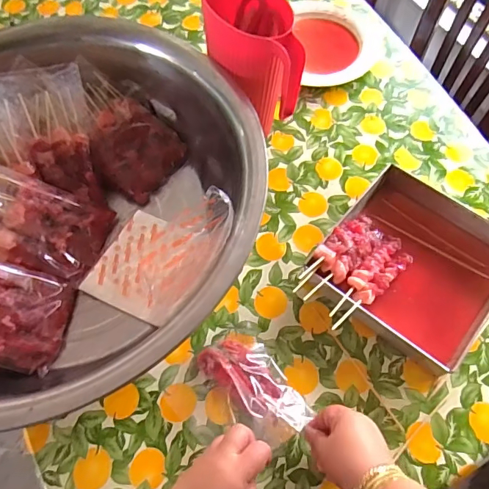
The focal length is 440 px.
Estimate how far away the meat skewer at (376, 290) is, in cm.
62.0
